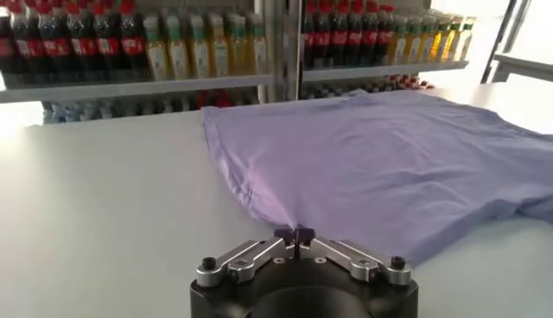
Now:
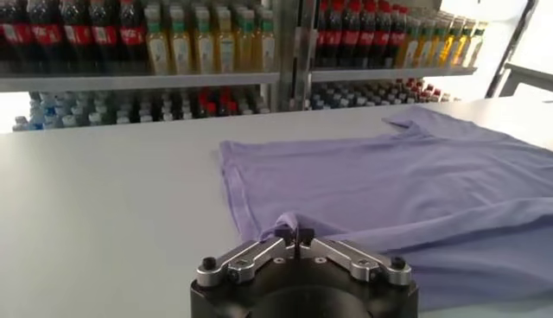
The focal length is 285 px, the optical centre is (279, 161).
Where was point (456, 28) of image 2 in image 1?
[444, 23]
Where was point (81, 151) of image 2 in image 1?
[82, 140]
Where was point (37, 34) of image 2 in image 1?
[47, 48]
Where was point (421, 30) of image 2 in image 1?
[408, 27]
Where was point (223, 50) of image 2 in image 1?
[217, 55]
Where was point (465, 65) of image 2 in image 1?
[456, 59]
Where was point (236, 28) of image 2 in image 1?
[229, 34]
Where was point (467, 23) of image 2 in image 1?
[455, 18]
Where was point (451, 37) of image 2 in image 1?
[439, 33]
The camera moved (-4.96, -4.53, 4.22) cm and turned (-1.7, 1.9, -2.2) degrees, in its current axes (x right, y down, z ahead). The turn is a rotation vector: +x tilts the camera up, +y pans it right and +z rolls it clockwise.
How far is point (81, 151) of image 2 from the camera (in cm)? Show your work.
Same point in image 1: (82, 140)
Lens distortion: small
With the camera's turn undone = (82, 140) rotated by (1.7, -1.9, 2.2) degrees = (68, 123)
Shift in y = 123 − 151 = -28 px
Pixels from centre = 123 − 161 = -38 px
Depth = (focal length × move down − pixels from centre × move ahead) ÷ shift = (285 × (-4.53) − (-38) × 4.22) ÷ (-28) = (-1291.05 − (-160.36)) ÷ (-28) = -1130.69 ÷ (-28) = 40.4 cm
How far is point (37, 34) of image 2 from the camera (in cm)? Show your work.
Same point in image 1: (47, 48)
Lens distortion: small
With the camera's turn undone = (47, 48) rotated by (1.7, -1.9, 2.2) degrees = (33, 25)
Shift in y = 25 − 34 = -9 px, too small to triangulate
Depth by eye ≈ 76.1 cm
